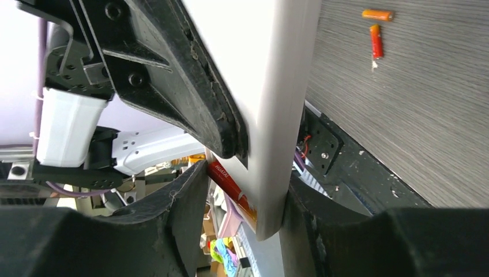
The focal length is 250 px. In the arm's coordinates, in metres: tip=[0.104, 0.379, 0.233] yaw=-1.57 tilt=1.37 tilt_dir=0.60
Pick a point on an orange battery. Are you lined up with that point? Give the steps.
Orange battery: at (384, 15)
Going straight down, the gripper lands at: (469, 163)
Error right in the picture: about -0.069 m
Error up in the picture: about 0.173 m
Picture right, in the arm's axes = (cos(yaw), sin(yaw)) = (cos(-1.57), sin(-1.57)) = (0.001, -1.000)
Picture up, in the arm's axes = (-sin(yaw), cos(yaw)) = (1.000, 0.001)
Move = error right * picture right + error up * picture up = -0.069 * (0.001, -1.000) + 0.173 * (1.000, 0.001) = (0.173, 0.069) m
New position = tip + move = (0.104, 0.379) + (0.173, 0.069) = (0.277, 0.448) m
Length of the move = sqrt(0.173^2 + 0.069^2) = 0.186 m
Lined up (within 0.02 m)? 0.186 >= 0.02, so no
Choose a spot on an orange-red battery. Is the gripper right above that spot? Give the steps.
Orange-red battery: at (377, 52)
Going straight down, the gripper lands at: (469, 163)
Error right in the picture: about -0.082 m
Error up in the picture: about 0.134 m
Picture right, in the arm's axes = (cos(yaw), sin(yaw)) = (cos(-1.57), sin(-1.57)) = (0.001, -1.000)
Picture up, in the arm's axes = (-sin(yaw), cos(yaw)) = (1.000, 0.001)
Move = error right * picture right + error up * picture up = -0.082 * (0.001, -1.000) + 0.134 * (1.000, 0.001) = (0.134, 0.082) m
New position = tip + move = (0.104, 0.379) + (0.134, 0.082) = (0.238, 0.461) m
Length of the move = sqrt(0.134^2 + 0.082^2) = 0.157 m
Lined up (within 0.02 m)? 0.157 >= 0.02, so no
